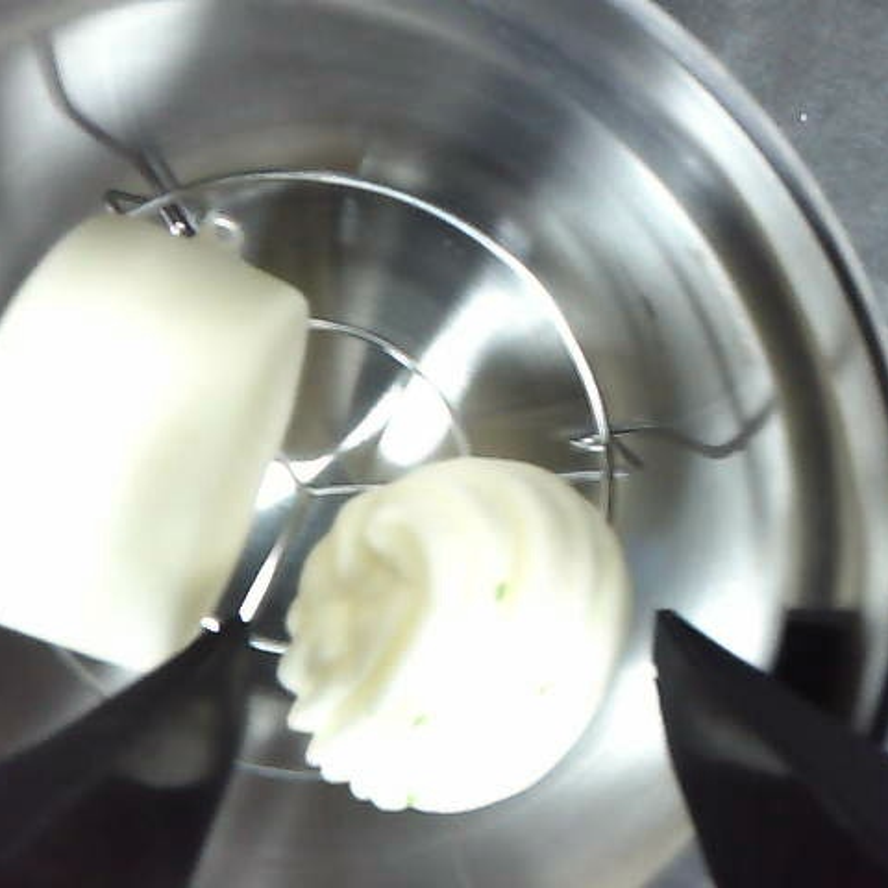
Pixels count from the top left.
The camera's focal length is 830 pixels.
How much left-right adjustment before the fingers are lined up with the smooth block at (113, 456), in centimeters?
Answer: 4.2 cm left
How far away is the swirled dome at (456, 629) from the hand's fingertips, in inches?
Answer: 0.4 in
